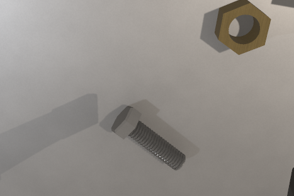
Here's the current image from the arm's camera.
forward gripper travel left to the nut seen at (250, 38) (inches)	4.3
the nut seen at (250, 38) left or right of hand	right
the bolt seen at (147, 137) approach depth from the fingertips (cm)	10.5
